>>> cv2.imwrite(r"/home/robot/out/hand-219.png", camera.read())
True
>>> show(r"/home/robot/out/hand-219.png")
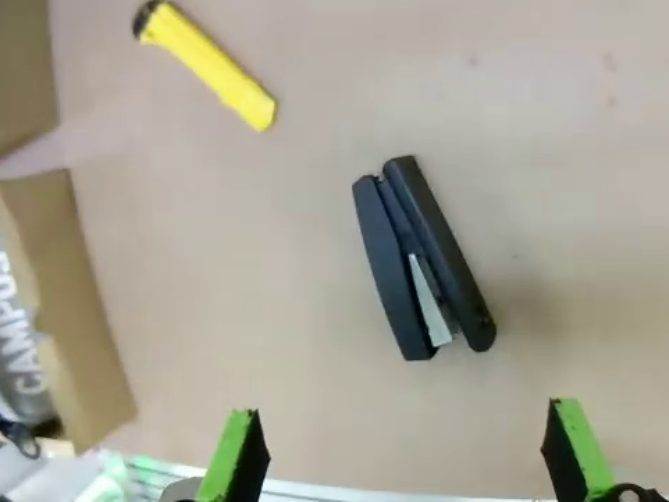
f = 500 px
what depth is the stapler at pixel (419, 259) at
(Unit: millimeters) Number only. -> 285
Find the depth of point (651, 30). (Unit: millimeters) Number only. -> 225
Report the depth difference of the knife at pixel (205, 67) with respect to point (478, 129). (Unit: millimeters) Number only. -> 51
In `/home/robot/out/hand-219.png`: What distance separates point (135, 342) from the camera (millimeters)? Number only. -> 425
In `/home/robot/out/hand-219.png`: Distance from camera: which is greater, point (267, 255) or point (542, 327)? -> point (267, 255)
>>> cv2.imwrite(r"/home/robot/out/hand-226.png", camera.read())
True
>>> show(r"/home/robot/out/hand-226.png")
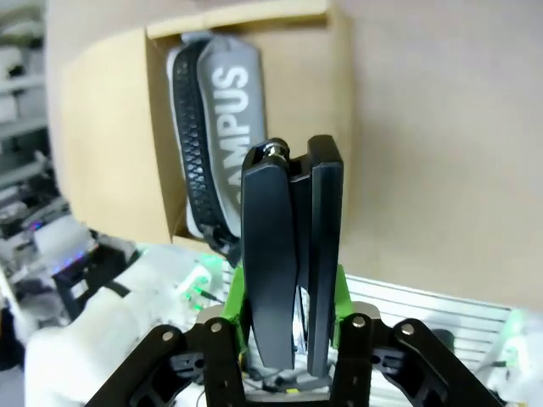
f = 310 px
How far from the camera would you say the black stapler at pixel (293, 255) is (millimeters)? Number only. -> 108
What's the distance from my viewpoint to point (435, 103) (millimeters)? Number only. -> 259
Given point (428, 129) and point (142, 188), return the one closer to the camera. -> point (428, 129)
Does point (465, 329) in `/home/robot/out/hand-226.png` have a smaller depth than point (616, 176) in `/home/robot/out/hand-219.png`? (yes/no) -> no
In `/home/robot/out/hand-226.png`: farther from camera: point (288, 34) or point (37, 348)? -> point (37, 348)
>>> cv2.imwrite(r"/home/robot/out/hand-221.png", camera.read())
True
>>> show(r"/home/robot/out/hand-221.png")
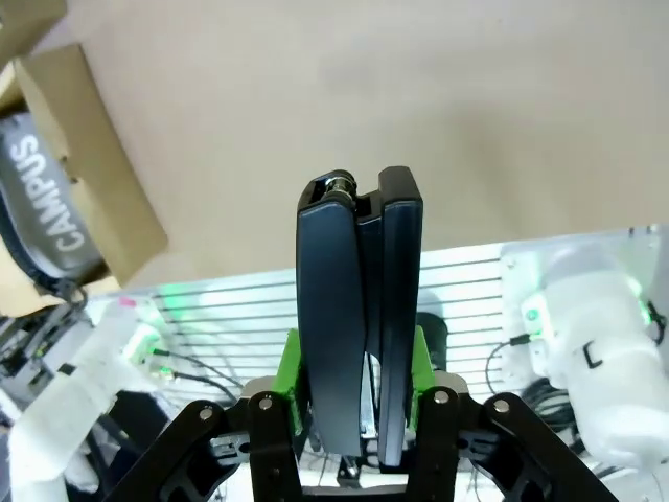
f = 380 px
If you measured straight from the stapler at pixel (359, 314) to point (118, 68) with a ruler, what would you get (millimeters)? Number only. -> 339
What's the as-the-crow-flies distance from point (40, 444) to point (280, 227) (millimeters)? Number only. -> 510
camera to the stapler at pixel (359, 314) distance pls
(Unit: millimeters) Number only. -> 106
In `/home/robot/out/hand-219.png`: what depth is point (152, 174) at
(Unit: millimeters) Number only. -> 377
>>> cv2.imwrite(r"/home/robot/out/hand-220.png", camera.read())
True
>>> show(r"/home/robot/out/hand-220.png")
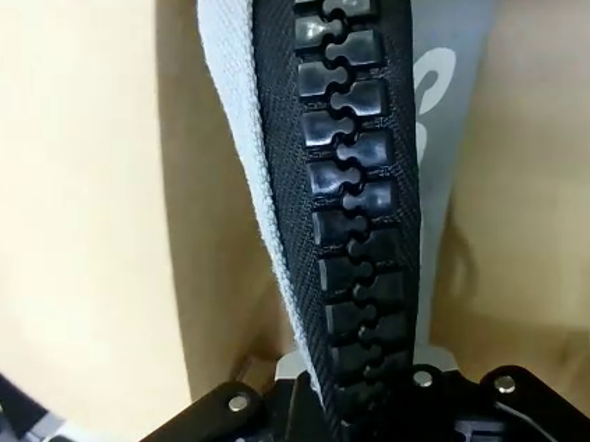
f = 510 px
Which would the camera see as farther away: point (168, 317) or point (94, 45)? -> point (168, 317)
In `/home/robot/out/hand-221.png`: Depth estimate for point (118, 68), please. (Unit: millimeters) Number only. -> 287
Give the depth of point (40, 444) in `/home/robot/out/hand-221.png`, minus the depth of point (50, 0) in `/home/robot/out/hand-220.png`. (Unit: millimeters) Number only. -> 260
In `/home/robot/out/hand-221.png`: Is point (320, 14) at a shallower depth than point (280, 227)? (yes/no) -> yes
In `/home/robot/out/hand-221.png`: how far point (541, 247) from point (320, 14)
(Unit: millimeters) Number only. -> 372
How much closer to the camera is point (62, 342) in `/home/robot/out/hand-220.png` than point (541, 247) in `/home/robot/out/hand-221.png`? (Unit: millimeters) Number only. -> 216
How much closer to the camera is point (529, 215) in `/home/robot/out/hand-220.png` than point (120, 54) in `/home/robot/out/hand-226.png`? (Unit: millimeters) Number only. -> 73
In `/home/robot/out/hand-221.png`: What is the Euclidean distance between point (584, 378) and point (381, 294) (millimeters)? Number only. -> 348
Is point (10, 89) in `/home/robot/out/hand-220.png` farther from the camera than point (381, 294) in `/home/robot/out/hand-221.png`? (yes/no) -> yes
